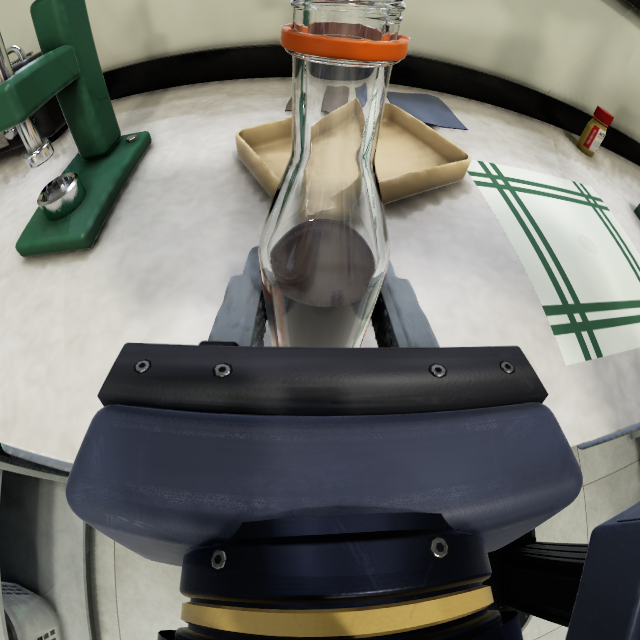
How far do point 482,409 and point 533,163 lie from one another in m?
0.455

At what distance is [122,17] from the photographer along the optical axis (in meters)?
0.294

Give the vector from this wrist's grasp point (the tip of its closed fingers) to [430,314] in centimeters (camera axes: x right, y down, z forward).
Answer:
(7.6, 2.4, 5.3)

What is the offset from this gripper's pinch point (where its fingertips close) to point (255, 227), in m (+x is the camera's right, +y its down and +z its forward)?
(-0.050, -0.045, 0.085)

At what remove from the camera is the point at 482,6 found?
0.304 meters

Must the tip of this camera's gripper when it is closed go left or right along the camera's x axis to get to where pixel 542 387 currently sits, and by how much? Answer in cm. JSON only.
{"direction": "right", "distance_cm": 5.8}

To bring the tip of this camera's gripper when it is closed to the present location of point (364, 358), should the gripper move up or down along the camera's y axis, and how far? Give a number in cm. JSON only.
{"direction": "down", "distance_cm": 3.7}

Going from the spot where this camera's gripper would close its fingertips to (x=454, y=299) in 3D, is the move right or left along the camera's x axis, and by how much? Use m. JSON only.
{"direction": "right", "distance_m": 0.098}

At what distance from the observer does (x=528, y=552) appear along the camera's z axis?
0.531 m

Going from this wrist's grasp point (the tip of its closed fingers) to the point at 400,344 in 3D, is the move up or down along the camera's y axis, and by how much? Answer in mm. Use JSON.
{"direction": "down", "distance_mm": 36}

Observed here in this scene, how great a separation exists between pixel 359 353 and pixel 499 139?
0.474m

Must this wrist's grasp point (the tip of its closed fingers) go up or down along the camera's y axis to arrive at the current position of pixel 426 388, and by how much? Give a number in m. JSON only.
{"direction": "down", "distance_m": 0.043}

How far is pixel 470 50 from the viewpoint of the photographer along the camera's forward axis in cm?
38.2

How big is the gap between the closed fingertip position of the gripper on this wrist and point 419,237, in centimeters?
12.7

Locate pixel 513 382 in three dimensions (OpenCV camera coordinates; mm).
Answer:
(48, 16, 71)

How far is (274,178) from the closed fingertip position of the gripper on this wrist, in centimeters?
11.4

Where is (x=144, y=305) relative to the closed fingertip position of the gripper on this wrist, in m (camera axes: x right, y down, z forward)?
(-0.122, 0.018, 0.044)

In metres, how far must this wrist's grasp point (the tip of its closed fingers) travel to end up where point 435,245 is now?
0.132

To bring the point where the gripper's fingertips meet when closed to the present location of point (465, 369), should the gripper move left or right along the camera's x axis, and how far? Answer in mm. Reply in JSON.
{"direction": "right", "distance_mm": 37}

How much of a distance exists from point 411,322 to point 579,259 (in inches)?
11.36
